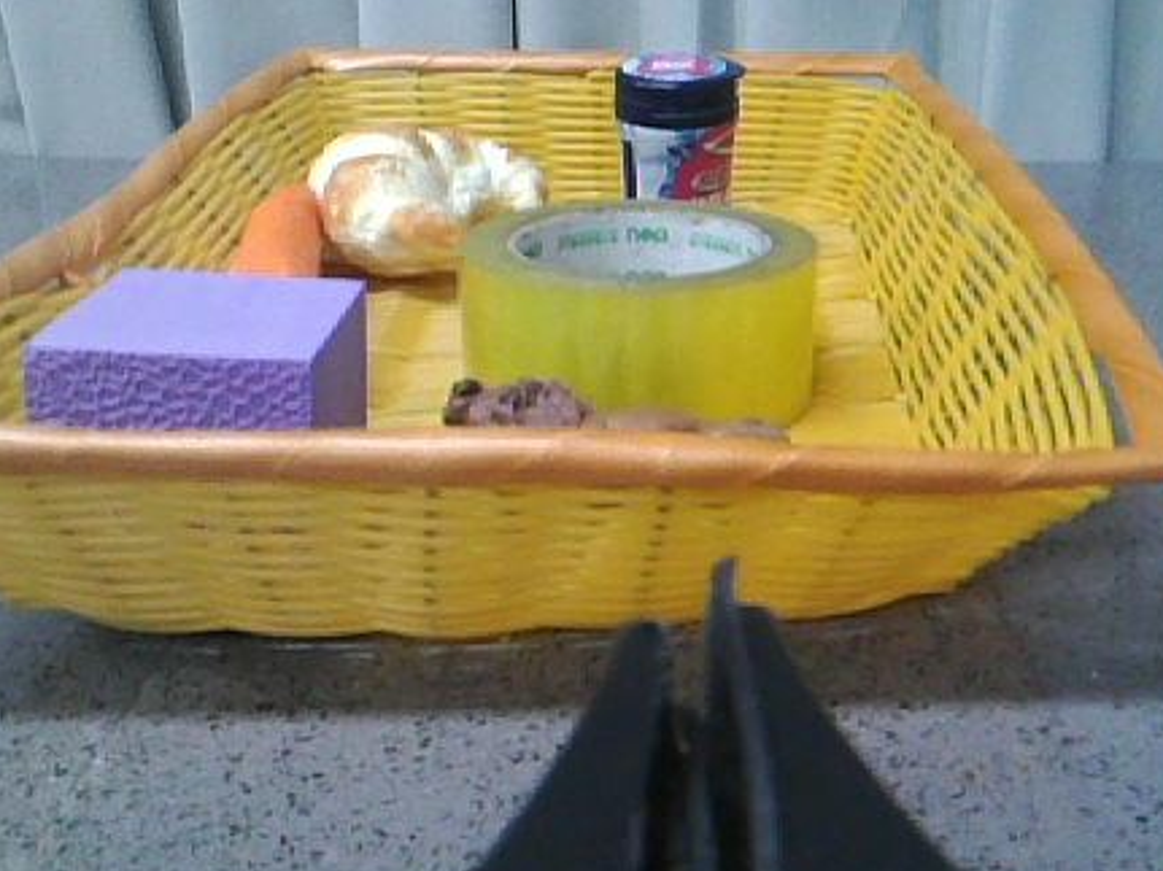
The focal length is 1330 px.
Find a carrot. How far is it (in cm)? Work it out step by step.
Pixel: (284, 225)
Edge pixels: (247, 224), (323, 231)
Apparent size = √((323 − 247)² + (231 − 224)²) = 76 px
Actual size ≈ 2.7 cm
Depth = focal length × actual size ÷ apparent size = 1330 × 2.7 ÷ 76 = 47.3 cm
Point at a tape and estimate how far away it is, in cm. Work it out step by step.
Pixel: (643, 303)
Edge pixels: (461, 295), (811, 318)
Apparent size = √((811 − 461)² + (318 − 295)²) = 351 px
Actual size ≈ 10.3 cm
Depth = focal length × actual size ÷ apparent size = 1330 × 10.3 ÷ 351 = 39.0 cm
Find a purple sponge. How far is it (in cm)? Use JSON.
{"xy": [171, 346], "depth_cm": 28.5}
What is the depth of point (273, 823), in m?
0.252
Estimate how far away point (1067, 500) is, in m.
0.263
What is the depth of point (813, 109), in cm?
60.3
